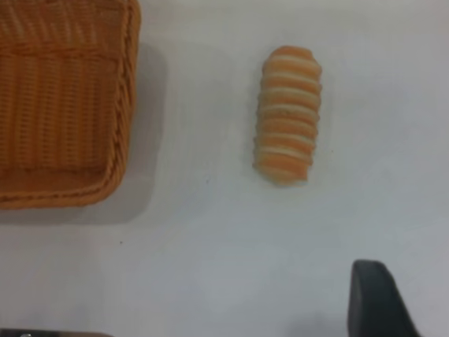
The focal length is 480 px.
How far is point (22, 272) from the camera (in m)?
0.465
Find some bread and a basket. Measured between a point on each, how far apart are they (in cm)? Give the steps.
Bread: at (289, 98), depth ≈ 46.8 cm
Basket: at (68, 35), depth ≈ 49.0 cm
Offset in the image plane ≈ 23.2 cm
Depth offset = 49.0 - 46.8 = 2.2 cm
Total distance = √(offset in the image plane² + depth offset²) = √(23.2² + 2.2²) = 23.3 cm
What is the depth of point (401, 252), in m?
0.468
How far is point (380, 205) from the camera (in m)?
0.481
